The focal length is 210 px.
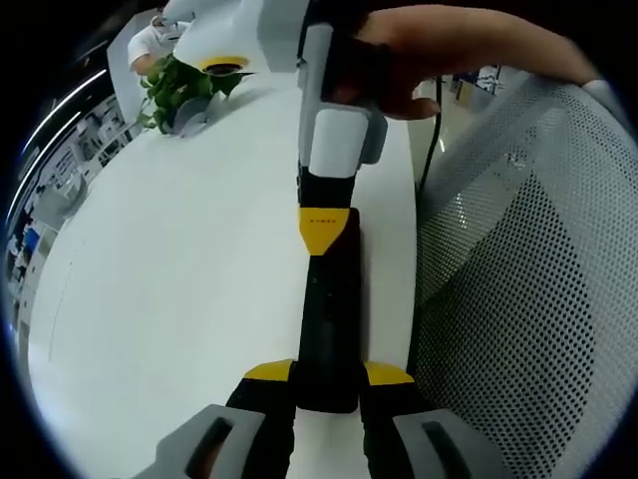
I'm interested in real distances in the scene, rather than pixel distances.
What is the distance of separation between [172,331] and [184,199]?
0.17 meters

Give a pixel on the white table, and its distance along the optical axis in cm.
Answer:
(169, 279), 15.5 cm

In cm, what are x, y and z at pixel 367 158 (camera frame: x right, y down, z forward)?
(1.9, -5.0, 9.9)

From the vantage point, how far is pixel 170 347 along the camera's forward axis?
0.12 m

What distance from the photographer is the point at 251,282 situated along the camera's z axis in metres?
0.15

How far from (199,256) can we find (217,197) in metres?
0.08

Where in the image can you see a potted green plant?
(179,88)

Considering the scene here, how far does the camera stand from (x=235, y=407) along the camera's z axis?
0.196 feet

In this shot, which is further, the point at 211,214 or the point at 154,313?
the point at 211,214

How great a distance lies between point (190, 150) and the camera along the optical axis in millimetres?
299

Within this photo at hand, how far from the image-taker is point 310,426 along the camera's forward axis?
3.88 inches

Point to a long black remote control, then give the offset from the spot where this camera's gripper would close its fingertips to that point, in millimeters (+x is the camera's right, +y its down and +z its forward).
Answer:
[327,309], offset (1, -18, 0)

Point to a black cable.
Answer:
(432, 150)

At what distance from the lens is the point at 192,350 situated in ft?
0.40

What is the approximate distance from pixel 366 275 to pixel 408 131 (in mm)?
290

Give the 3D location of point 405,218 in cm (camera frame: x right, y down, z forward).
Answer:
(6.9, -3.5, 18.4)

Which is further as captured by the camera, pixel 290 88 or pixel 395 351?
pixel 290 88

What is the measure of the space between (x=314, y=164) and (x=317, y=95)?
0.102 ft

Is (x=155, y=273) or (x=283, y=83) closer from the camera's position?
(x=155, y=273)

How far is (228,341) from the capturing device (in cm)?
12.9

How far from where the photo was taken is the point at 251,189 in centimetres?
21.5
